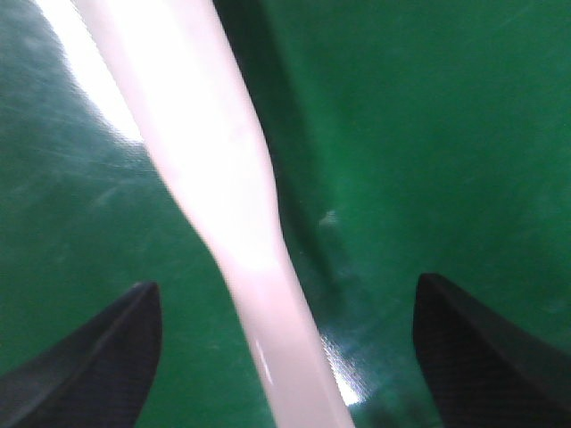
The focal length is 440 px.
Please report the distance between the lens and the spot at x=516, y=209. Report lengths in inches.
8.5
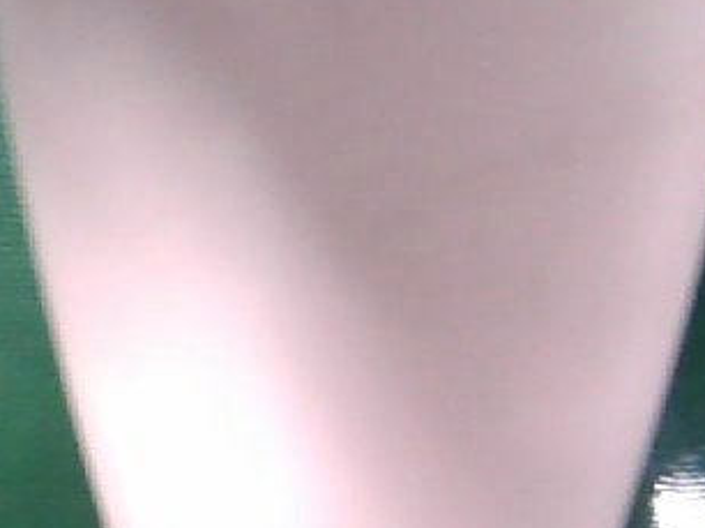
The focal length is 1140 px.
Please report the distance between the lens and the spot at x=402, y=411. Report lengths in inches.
2.7
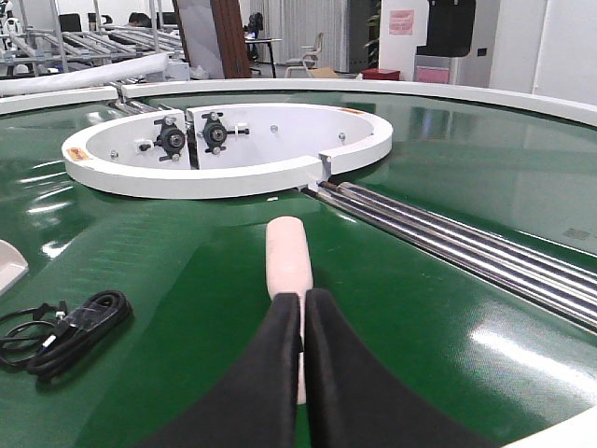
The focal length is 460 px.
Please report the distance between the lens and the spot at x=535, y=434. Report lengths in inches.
11.7
